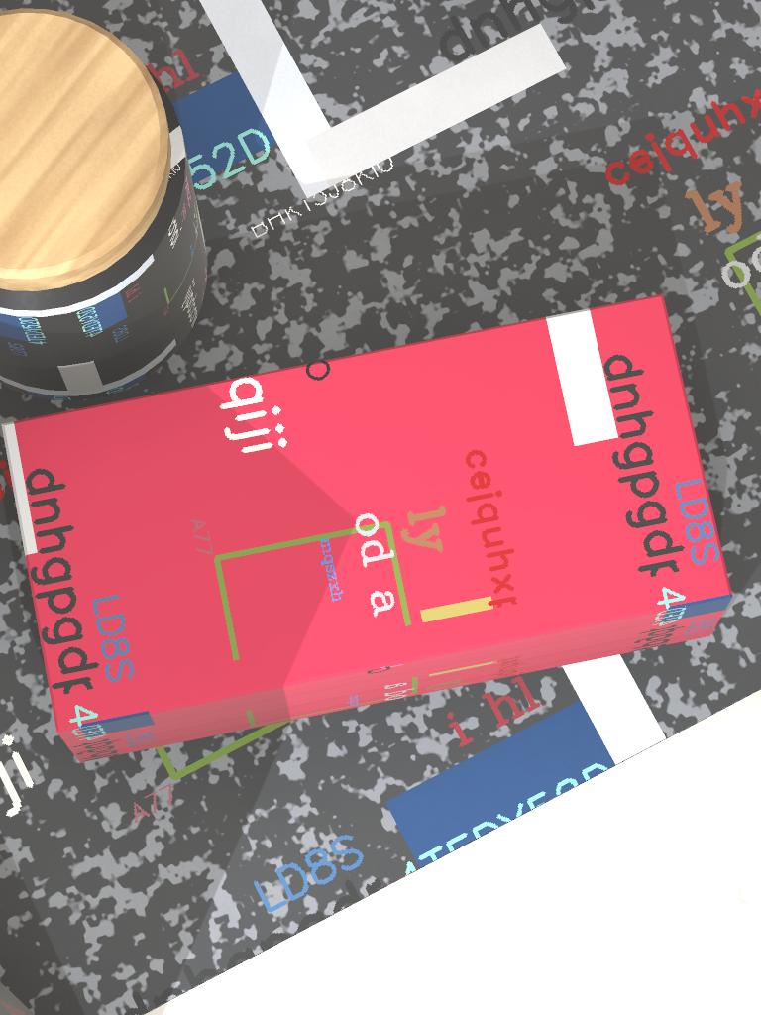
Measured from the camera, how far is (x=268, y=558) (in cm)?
81.6

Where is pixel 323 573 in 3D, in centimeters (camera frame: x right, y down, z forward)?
(-1.5, 1.8, 81.5)

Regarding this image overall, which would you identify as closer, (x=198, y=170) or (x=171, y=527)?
(x=171, y=527)

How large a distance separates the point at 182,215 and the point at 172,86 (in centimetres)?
11.2

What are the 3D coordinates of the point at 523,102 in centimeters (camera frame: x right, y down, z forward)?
(4.3, -12.0, 90.8)

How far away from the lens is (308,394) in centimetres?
82.6

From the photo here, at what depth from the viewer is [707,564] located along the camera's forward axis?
815 millimetres

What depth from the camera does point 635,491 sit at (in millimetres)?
819

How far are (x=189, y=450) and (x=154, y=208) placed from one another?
7.3 cm

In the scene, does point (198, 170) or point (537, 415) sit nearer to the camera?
point (537, 415)

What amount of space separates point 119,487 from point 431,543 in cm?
8.5

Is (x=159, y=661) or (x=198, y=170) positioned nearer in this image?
(x=159, y=661)

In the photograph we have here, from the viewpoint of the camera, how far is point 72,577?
815 millimetres

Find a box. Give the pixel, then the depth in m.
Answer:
(366, 528), 0.818 m

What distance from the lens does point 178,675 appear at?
809 mm

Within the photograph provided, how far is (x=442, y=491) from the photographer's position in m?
0.820

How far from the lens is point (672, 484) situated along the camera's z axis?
32.27 inches

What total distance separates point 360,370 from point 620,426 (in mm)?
72
